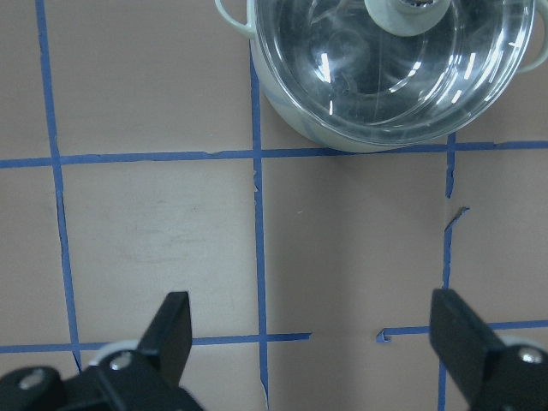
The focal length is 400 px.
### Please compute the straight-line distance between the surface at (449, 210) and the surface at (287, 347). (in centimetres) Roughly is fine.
about 27 centimeters

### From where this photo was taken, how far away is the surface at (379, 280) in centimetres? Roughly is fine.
about 50 centimeters

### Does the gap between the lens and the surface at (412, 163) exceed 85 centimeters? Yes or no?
no

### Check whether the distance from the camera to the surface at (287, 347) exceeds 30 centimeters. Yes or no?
yes

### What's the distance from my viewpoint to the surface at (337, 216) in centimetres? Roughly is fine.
about 49 centimeters

